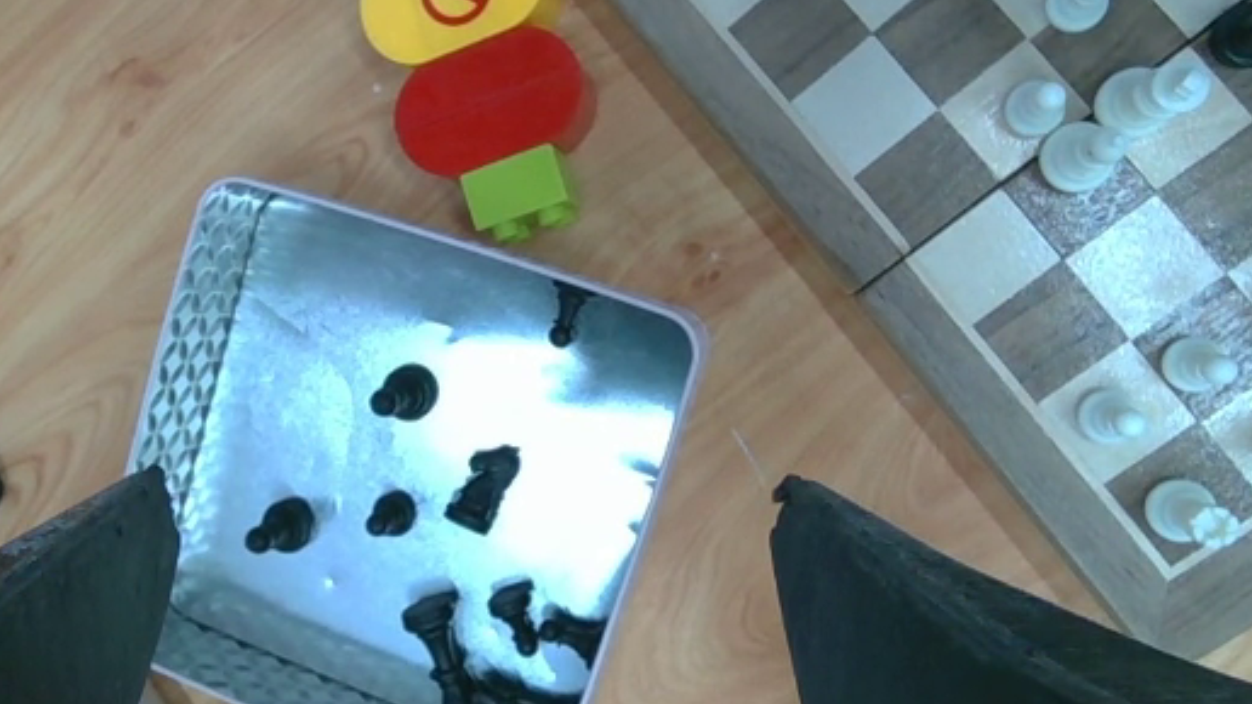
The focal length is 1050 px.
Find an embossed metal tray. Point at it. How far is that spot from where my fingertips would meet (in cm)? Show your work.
Where the fingertips would meet: at (472, 497), depth ≈ 14.9 cm
Embossed metal tray: at (207, 328), depth ≈ 38.1 cm
Ahead = object depth − fingertip depth = 38.1 − 14.9 = 23.2 cm
Right of the fingertips ≈ -9.8 cm
Down from the fingertips ≈ -3.4 cm
Total distance = √(ahead² + right² + down²) = √(23.2² + (-9.8)² + (-3.4)²) = 25.4 cm
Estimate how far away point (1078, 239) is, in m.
0.302
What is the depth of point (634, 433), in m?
0.360
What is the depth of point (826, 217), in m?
0.319
